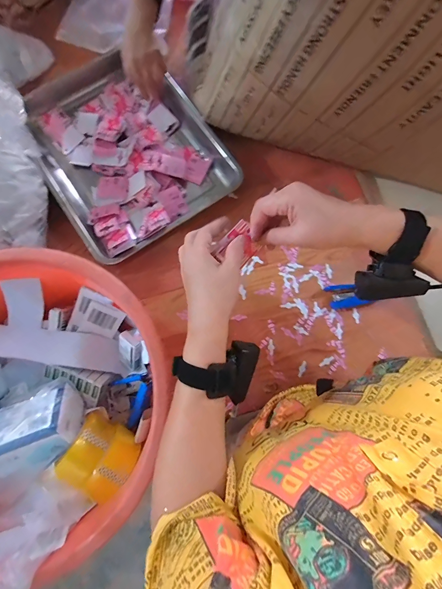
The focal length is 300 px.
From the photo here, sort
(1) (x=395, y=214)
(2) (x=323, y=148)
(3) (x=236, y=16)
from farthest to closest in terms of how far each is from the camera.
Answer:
1. (2) (x=323, y=148)
2. (3) (x=236, y=16)
3. (1) (x=395, y=214)

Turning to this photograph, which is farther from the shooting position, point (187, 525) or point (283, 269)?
point (283, 269)

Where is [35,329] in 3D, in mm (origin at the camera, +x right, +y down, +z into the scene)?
(-317, 61, 509)

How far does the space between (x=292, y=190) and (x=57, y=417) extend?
0.43 metres

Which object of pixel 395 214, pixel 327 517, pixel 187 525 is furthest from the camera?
pixel 395 214

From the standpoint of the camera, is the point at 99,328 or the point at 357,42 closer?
the point at 357,42

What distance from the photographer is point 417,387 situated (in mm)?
263

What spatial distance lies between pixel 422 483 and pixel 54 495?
439 mm

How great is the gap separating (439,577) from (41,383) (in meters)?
0.59

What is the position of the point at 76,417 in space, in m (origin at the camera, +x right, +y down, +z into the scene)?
(-0.227, 0.193, 0.467)

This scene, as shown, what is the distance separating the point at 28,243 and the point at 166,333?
1.043 ft

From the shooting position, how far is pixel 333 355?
0.57 m

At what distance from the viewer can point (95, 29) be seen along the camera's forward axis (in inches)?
28.00

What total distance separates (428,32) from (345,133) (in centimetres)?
17.2

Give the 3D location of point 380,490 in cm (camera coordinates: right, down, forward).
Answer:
(10.2, 12.6, 19.0)

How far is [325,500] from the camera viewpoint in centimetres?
20.3

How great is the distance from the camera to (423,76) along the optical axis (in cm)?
39.5

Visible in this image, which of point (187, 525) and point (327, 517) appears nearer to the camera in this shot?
point (327, 517)

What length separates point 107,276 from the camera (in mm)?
450

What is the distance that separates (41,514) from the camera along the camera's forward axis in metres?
0.39

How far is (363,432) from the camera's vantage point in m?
0.25

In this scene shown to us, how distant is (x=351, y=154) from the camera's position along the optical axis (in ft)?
1.88

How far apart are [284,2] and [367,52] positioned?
122mm
